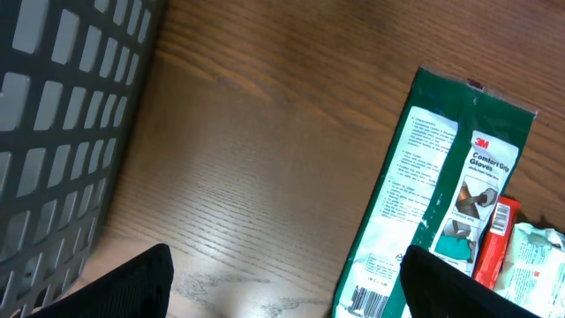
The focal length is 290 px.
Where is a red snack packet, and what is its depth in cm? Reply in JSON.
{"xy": [497, 238], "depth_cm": 30.2}
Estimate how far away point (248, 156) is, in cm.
29.6
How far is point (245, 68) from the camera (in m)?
0.288
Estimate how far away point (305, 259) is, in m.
0.309
